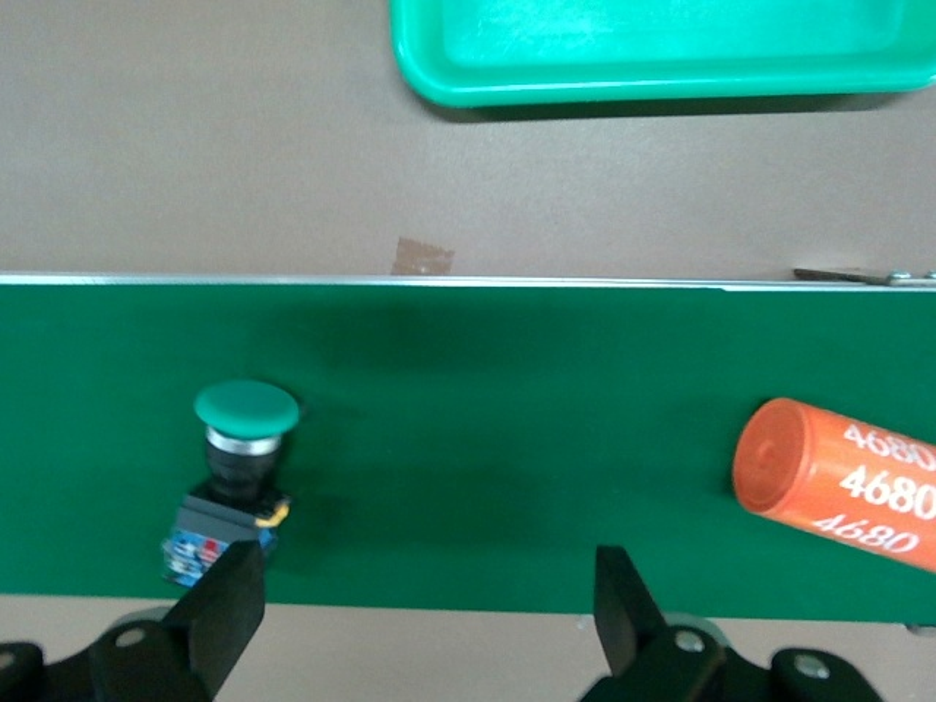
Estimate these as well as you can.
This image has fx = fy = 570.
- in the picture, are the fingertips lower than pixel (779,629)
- No.
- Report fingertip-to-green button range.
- Roughly 10.8 centimetres.
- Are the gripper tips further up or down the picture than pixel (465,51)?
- Down.
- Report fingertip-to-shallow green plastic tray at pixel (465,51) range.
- Roughly 22.9 centimetres.
